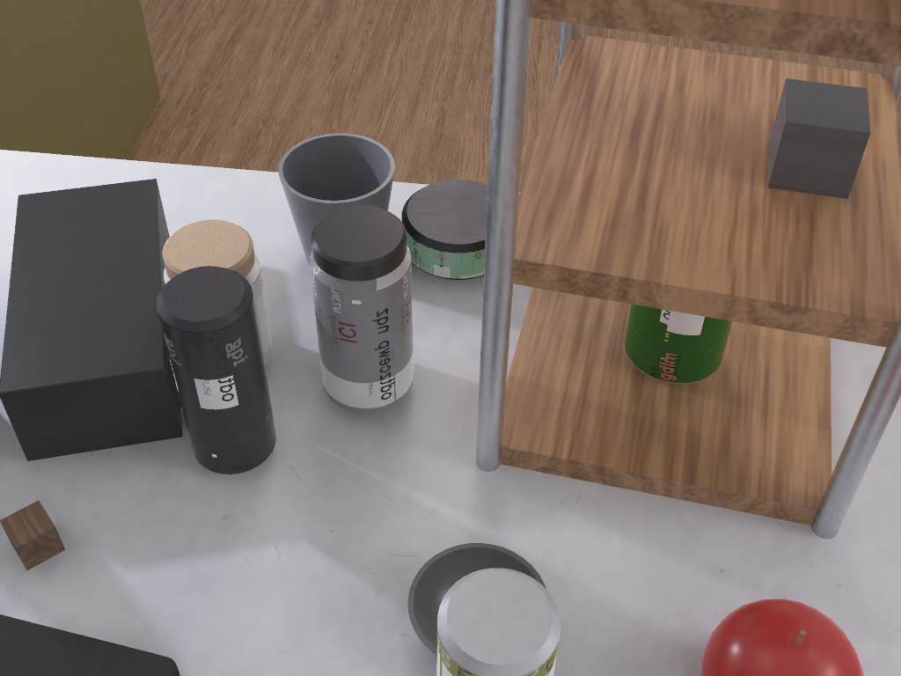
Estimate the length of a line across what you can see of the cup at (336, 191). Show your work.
True size ≈ 8.0 cm
Endpoints: (290, 207), (393, 172)
Size in the image = √((393 − 290)² + (207 − 172)²) = 109 px
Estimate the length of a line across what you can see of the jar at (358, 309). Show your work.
True size ≈ 5.8 cm
Endpoints: (315, 311), (411, 307)
Size in the image = √((411 − 315)² + (311 − 307)²) = 96 px
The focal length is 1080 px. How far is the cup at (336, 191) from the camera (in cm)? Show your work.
Distance = focal length × true size / size in the image = 1080 × 8.0 / 109 = 79.3 cm
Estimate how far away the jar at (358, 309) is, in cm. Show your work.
Distance = focal length × true size / size in the image = 1080 × 5.8 / 96 = 65.2 cm
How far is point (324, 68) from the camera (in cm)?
240.2
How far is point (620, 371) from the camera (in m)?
0.721
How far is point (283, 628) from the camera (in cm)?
60.5
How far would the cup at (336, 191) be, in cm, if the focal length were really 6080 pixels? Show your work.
Distance = focal length × true size / size in the image = 6080 × 8.0 / 109 = 446.2 cm
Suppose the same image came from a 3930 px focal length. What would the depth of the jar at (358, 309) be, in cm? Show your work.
Distance = focal length × true size / size in the image = 3930 × 5.8 / 96 = 237.4 cm
